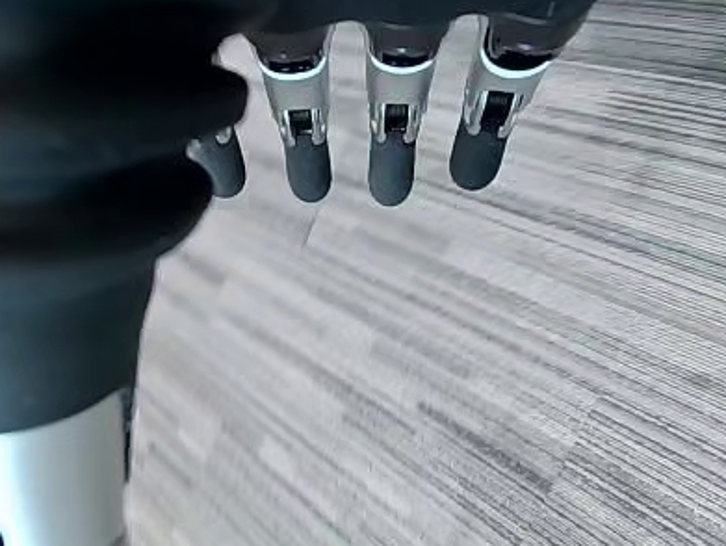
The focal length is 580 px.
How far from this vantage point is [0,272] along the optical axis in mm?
54

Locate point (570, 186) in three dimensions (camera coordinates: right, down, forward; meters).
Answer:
(0.228, -0.093, 0.662)

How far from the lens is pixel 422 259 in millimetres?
738

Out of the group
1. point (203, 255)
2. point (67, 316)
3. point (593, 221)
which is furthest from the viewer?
point (203, 255)

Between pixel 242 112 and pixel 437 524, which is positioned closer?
pixel 242 112

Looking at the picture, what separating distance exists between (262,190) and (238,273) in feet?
0.455

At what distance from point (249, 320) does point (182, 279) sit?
196 mm

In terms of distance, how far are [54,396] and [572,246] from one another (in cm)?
63.6

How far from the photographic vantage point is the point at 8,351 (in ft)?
0.195

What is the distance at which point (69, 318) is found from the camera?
0.200 feet

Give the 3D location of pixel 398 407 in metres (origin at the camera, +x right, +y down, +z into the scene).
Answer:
(0.044, 0.166, 0.702)

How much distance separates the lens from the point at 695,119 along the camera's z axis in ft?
2.015

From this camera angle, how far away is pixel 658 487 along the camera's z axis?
546 millimetres

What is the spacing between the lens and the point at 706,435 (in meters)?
0.538

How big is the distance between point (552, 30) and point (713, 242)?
555 mm

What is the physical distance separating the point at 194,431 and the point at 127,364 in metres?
0.893

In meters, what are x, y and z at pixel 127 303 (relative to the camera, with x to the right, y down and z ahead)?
(-0.028, 0.004, 0.068)

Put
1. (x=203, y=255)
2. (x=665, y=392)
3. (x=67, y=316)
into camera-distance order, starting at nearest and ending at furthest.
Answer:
(x=67, y=316) < (x=665, y=392) < (x=203, y=255)

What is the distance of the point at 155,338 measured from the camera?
3.326 ft

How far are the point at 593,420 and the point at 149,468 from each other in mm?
711

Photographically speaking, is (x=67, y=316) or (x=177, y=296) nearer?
(x=67, y=316)

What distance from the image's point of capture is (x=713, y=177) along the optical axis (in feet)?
1.941

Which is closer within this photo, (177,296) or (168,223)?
(168,223)
